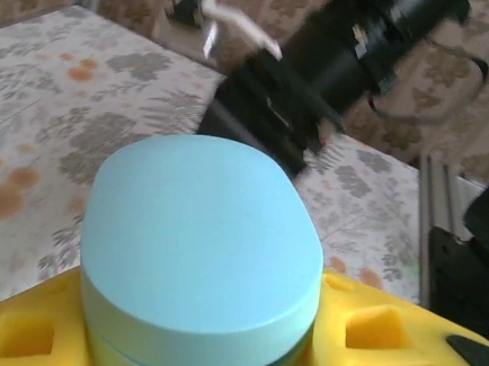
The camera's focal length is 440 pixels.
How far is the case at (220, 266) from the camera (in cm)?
6.8
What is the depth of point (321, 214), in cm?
56.2
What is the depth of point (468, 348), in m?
0.059
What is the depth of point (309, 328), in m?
0.067
